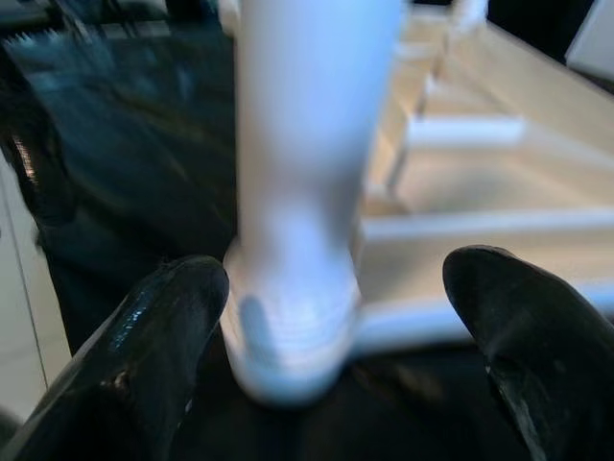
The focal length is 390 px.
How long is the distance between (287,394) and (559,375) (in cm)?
10.4

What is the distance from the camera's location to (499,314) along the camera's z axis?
0.253ft

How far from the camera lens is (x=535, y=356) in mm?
67

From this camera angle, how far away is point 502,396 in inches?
2.98

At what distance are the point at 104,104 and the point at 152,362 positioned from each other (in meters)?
0.362

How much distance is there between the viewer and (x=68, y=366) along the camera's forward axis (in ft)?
0.203

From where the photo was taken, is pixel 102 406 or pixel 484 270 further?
pixel 484 270

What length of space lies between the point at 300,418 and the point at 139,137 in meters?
0.265

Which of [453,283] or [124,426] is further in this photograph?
[453,283]

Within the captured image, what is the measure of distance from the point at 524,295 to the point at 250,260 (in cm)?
8.7

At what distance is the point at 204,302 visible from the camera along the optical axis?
0.085m

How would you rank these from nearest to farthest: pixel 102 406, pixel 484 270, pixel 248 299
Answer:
pixel 102 406
pixel 484 270
pixel 248 299

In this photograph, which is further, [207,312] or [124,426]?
[207,312]

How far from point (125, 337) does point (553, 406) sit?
0.071 m

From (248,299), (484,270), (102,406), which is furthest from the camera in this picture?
(248,299)

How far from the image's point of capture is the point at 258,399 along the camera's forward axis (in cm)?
15.0

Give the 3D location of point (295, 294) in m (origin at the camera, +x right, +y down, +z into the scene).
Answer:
(-0.004, 0.024, 0.136)

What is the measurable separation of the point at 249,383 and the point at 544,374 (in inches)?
4.27

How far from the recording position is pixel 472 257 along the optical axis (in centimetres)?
9.2

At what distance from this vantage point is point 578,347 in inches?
2.42

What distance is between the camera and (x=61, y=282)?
199 millimetres

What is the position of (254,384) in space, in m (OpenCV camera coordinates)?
(-0.020, 0.060, 0.146)

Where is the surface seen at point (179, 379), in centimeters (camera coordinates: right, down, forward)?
(-2.4, 2.8, 7.2)
